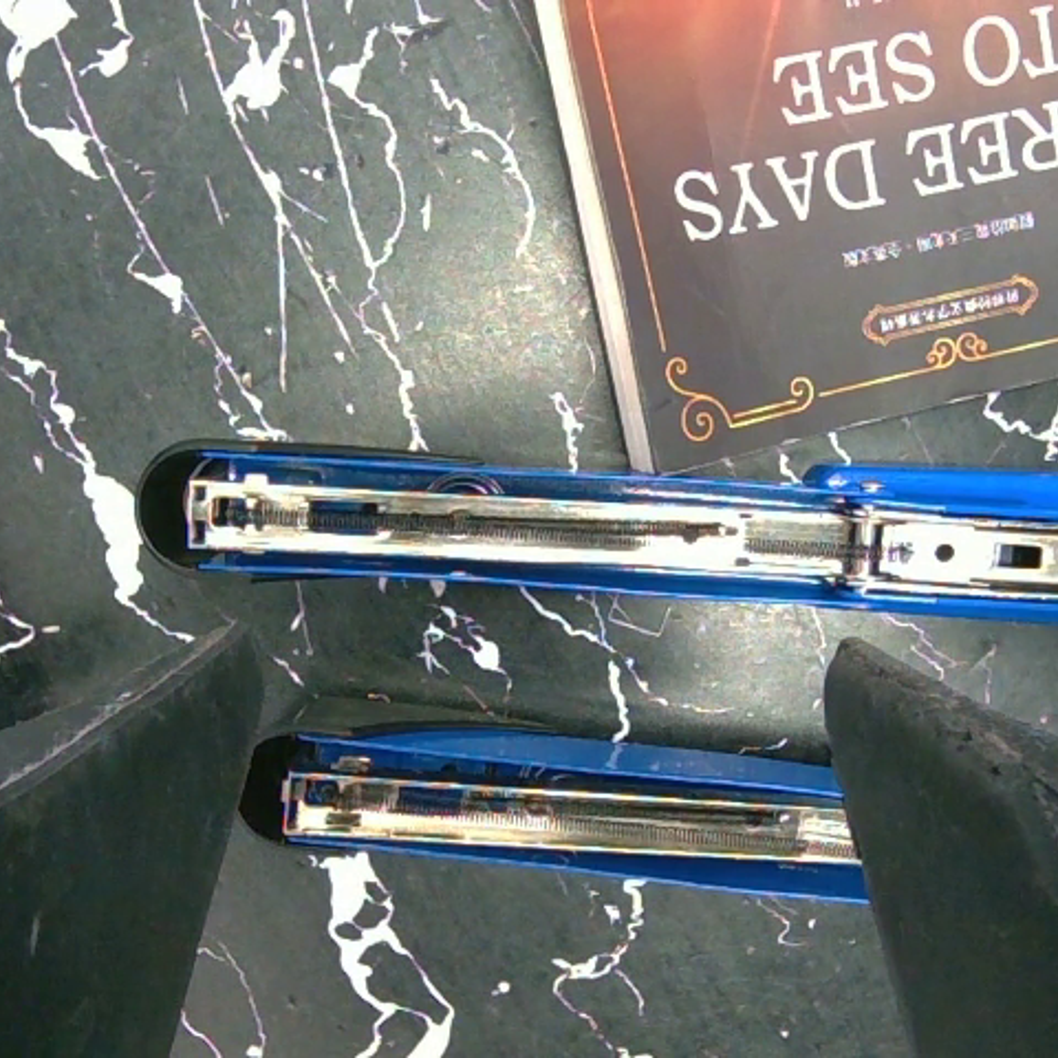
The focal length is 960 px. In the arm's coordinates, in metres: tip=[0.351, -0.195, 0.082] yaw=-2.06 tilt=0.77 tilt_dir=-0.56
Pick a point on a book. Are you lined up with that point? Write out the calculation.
Book: pixel (915, 203)
Going straight down, the gripper lands at: (520, 586)
Gap right in the picture ~ 0.081 m
Gap up in the picture ~ 0.082 m
Picture right, in the arm's axes = (cos(yaw), sin(yaw)) = (cos(-2.06), sin(-2.06)) = (-0.470, -0.883)
Picture up, in the arm's axes = (-sin(yaw), cos(yaw)) = (0.883, -0.470)
Move = gap right * picture right + gap up * picture up = 0.081 * (-0.470, -0.883) + 0.082 * (0.883, -0.470) = (0.034, -0.110) m
Goal = tip + move = (0.351, -0.195) + (0.034, -0.110) = (0.385, -0.305) m
Distance to move = sqrt(0.034**2 + (-0.110)**2) = 0.115 m
Lined up (within 0.02 m)? 0.115 >= 0.02, so no
